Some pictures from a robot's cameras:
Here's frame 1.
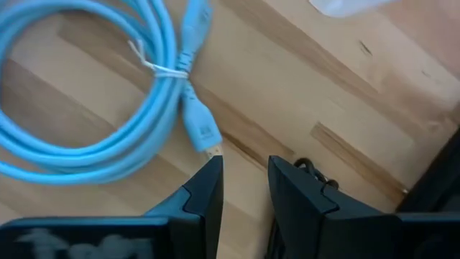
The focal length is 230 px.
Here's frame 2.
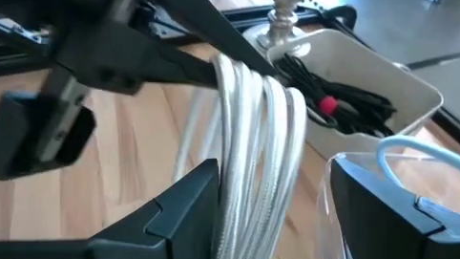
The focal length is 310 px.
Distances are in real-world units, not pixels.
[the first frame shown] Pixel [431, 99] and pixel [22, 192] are 308 millimetres apart.
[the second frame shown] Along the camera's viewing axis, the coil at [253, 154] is 107 millimetres out.
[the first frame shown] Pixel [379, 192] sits 180 millimetres from the camera.
